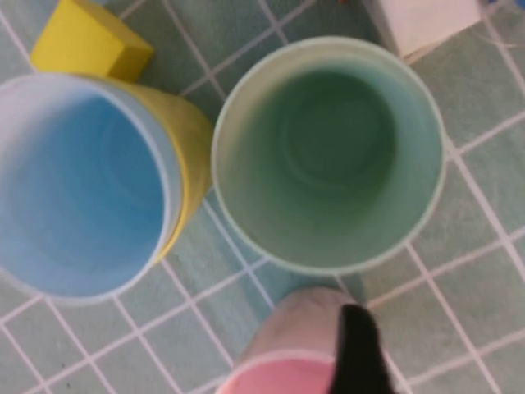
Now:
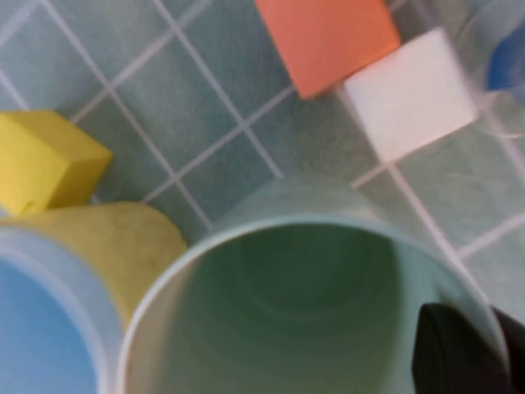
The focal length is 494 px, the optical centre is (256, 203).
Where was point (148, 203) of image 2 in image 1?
[184, 97]
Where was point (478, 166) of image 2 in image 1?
[480, 70]
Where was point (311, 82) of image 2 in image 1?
out of view
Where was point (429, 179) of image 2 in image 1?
[437, 81]
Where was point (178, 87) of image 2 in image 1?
out of view
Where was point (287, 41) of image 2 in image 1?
out of view
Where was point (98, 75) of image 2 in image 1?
out of view
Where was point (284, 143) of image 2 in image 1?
hidden
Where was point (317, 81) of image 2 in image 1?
out of view
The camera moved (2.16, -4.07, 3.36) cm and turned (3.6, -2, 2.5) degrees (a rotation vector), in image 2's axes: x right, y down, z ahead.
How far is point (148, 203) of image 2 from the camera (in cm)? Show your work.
Same point in image 1: (184, 97)
Lens distortion: small
Without the rotation = (184, 97) rotated by (-3.6, 2, -2.5) degrees = (198, 132)
Parallax in y = 132 − 203 = -71 px
Pixels from centre = 132 − 203 = -71 px
Depth = (focal length × move down − pixels from centre × move ahead) / parallax = (494 × (-4.07) − (-71) × 3.36) / (-71) = (-2010.58 − (-238.56)) / (-71) = -1772.02 / (-71) = 25.0 cm
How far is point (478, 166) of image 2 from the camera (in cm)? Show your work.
Same point in image 1: (480, 70)
Lens distortion: small
Without the rotation = (480, 70) rotated by (-3.6, 2, -2.5) degrees = (492, 91)
Parallax in y = 91 − 166 = -75 px
Pixels from centre = 91 − 203 = -112 px
Depth = (focal length × move down − pixels from centre × move ahead) / parallax = (494 × (-4.07) − (-112) × 3.36) / (-75) = (-2010.58 − (-376.32)) / (-75) = -1634.26 / (-75) = 21.8 cm
